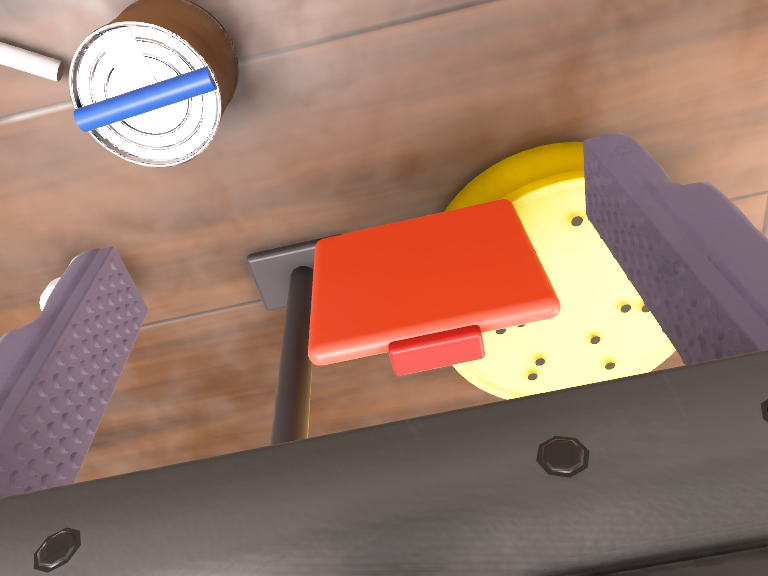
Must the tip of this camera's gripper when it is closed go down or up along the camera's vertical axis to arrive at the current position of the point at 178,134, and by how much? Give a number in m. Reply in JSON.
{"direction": "up", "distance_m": 0.053}

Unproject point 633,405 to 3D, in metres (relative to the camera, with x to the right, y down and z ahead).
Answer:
(0.024, 0.012, 0.062)

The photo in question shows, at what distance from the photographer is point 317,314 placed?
0.263 meters

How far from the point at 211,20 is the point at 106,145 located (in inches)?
3.02

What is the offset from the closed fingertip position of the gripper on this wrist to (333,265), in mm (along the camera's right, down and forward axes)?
(-15, 4, 139)

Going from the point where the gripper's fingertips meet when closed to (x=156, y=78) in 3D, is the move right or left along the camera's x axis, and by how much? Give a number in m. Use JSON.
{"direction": "left", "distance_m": 0.087}

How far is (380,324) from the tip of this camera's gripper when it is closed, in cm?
10.0

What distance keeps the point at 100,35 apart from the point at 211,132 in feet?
0.182

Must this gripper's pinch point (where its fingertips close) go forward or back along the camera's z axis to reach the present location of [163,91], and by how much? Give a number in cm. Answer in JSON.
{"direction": "forward", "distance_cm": 10.6}

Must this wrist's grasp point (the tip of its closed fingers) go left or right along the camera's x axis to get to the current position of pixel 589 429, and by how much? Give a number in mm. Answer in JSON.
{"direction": "right", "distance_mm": 28}

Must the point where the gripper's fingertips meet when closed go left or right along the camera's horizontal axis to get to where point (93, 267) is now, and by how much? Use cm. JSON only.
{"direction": "left", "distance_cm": 5.8}

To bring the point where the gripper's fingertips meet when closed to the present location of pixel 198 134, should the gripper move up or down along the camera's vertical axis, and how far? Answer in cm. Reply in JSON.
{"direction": "up", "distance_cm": 5.3}

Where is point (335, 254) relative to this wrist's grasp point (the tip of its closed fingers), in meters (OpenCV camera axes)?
(-0.015, -0.002, 0.147)

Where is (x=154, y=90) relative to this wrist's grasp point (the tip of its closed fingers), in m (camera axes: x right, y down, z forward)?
(-0.086, -0.067, 0.107)

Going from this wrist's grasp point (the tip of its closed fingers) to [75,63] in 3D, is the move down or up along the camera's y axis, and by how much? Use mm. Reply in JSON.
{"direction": "up", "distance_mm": 76}

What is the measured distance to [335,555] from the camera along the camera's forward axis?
5.6 cm

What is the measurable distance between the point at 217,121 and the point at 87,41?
2.24 inches

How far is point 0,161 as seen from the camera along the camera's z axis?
333mm

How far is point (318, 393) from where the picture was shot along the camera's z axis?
439mm

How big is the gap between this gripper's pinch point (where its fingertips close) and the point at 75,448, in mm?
75
